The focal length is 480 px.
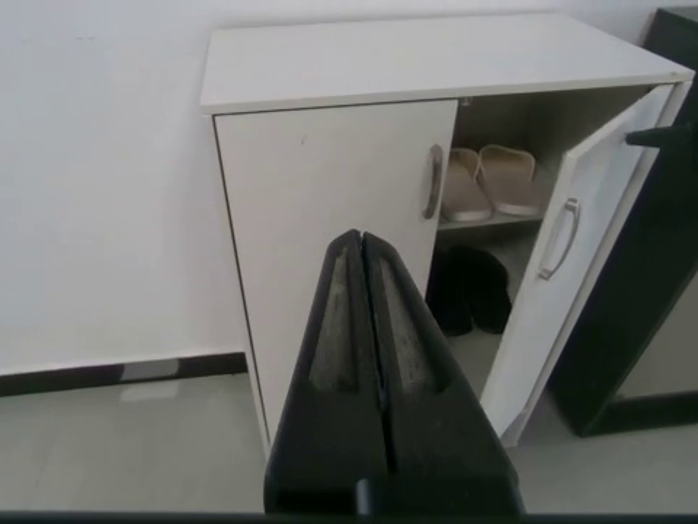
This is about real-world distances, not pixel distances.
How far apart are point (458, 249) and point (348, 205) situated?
386 mm

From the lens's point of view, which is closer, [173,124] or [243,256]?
[243,256]

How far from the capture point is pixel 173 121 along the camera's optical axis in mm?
682

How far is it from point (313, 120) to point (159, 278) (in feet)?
1.77

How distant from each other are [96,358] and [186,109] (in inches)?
23.26

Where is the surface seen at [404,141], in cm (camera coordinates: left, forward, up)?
(-5.6, 49.0, 12.2)

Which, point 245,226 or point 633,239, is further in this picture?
point 633,239

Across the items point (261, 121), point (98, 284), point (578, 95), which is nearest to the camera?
point (261, 121)

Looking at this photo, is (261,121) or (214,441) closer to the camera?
(261,121)

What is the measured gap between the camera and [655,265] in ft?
2.48

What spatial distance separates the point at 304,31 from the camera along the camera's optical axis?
0.61 meters

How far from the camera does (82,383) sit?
991 millimetres

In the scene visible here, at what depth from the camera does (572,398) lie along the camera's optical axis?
98.8 cm

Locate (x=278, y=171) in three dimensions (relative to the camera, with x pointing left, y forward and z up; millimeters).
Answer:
(72, 482, 92)

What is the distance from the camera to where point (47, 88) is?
0.62m

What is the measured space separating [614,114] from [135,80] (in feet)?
2.03

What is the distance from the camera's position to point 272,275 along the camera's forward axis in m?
0.57

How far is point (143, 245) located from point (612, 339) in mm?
845

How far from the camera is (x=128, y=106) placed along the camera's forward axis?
0.66m

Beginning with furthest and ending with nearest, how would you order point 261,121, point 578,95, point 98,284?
point 98,284 > point 578,95 > point 261,121

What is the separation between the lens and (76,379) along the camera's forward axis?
0.98 metres

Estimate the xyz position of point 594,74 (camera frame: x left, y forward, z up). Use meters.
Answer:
(-0.250, 0.498, 0.191)

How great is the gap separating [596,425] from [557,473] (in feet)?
0.42
